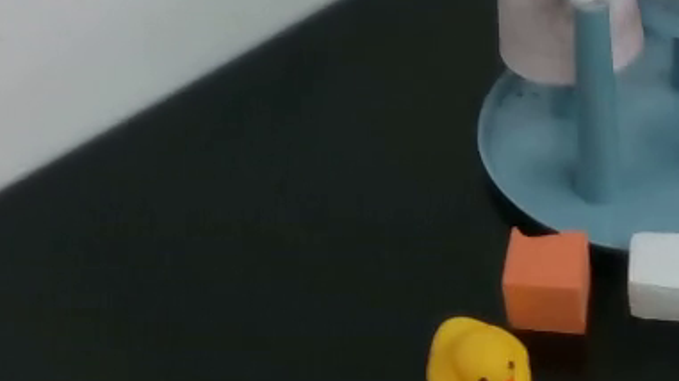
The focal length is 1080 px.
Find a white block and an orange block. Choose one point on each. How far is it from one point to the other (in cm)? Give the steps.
White block: pixel (667, 260), depth ≈ 51.9 cm
Orange block: pixel (546, 266), depth ≈ 51.8 cm
Difference across the image ≈ 5.8 cm
Depth difference = 51.9 - 51.8 = 0.1 cm
Distance = √(difference across the image² + depth difference²) = √(5.8² + 0.1²) = 5.8 cm
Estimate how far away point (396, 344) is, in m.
0.53
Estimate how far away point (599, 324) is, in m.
0.53
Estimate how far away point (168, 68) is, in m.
0.73
